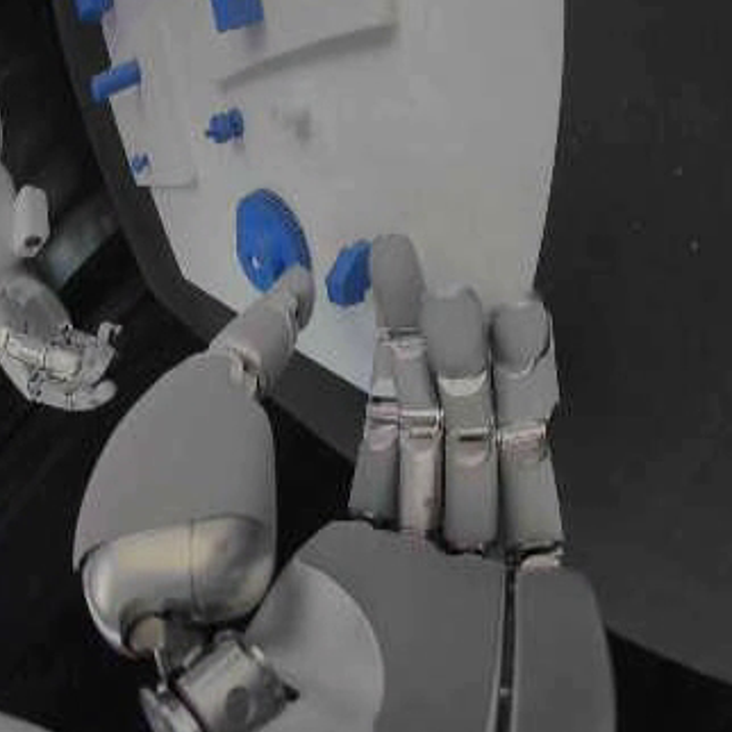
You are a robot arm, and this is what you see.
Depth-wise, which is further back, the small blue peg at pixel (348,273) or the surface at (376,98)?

small blue peg at pixel (348,273)

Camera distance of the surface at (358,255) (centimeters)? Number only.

13.3

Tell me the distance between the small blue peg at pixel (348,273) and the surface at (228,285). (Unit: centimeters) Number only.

18.3

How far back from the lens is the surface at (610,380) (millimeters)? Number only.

104

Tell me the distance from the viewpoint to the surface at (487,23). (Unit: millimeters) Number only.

65

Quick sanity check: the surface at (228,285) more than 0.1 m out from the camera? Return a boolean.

True

